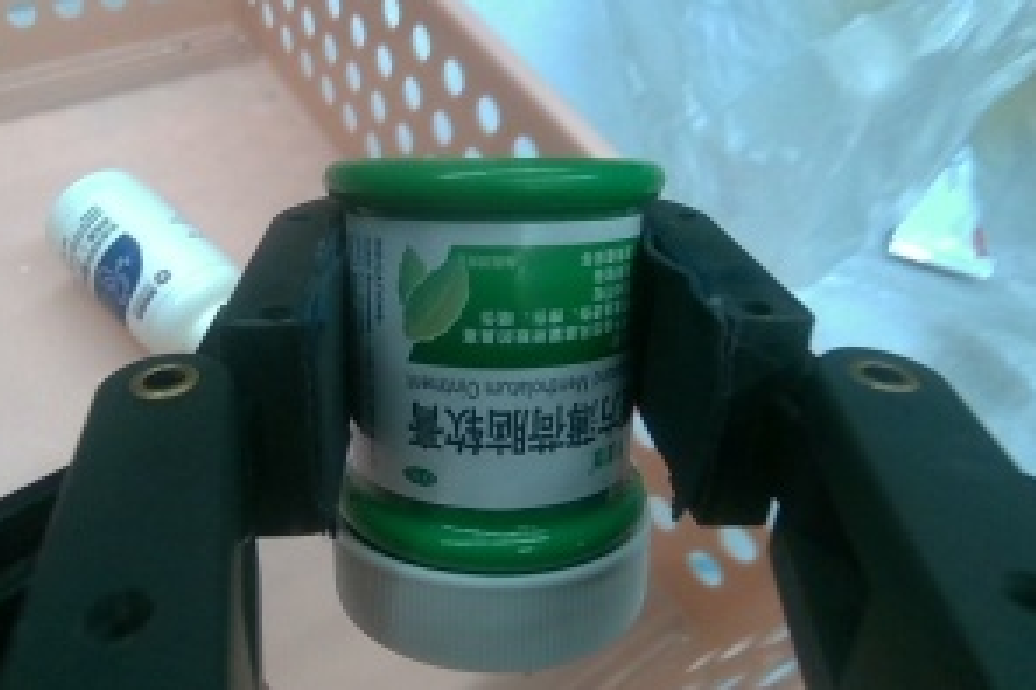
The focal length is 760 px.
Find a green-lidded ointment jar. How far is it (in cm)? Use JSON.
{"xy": [491, 541], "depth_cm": 9.0}
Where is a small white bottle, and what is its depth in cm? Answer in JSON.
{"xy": [152, 267], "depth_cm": 18.6}
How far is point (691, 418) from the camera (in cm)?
8.2
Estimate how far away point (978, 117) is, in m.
0.30
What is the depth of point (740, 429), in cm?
7.7
